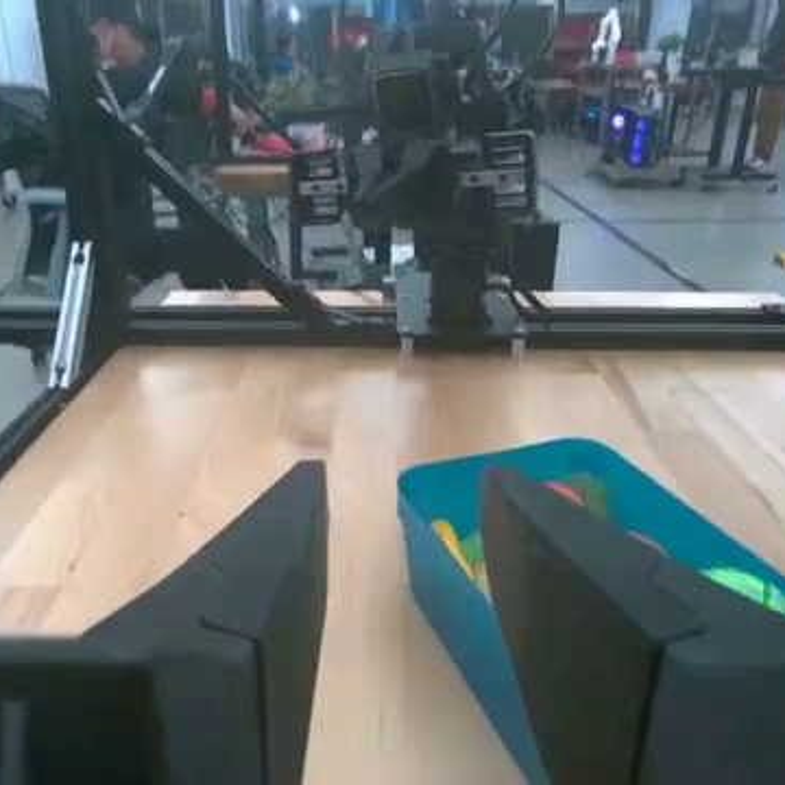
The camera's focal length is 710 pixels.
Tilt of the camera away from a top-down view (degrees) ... 65
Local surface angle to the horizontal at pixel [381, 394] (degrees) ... 0
